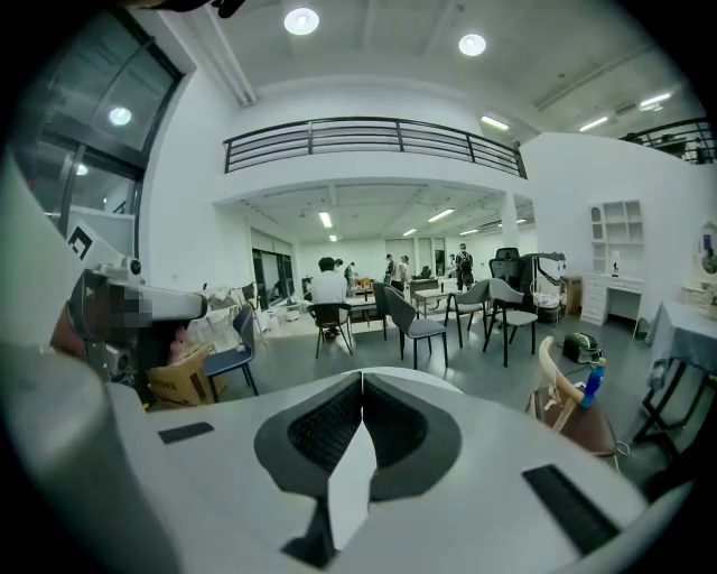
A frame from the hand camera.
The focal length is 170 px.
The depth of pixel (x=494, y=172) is 2.46 m.
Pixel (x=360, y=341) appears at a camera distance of 2.33 m.
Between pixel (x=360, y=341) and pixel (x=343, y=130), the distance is 3.55 m.
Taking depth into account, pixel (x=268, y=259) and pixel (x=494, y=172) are 6.22 m apart.
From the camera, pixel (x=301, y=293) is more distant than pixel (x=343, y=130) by 3.58 m.
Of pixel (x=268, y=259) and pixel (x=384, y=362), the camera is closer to pixel (x=384, y=362).
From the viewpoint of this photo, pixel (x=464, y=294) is 1.72 m away.
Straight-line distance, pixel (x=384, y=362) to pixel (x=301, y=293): 4.90 m.
